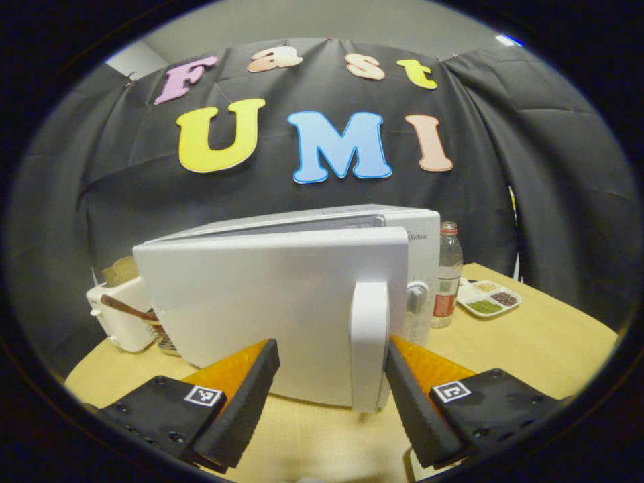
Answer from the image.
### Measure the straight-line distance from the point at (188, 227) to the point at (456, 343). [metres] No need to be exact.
0.81 metres.

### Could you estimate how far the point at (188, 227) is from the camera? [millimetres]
614 millimetres.

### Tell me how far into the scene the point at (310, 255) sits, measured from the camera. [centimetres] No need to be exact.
14 centimetres.

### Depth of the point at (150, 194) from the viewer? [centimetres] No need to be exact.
56 centimetres.

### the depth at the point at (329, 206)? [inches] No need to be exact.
28 inches.

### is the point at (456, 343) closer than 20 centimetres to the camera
No.

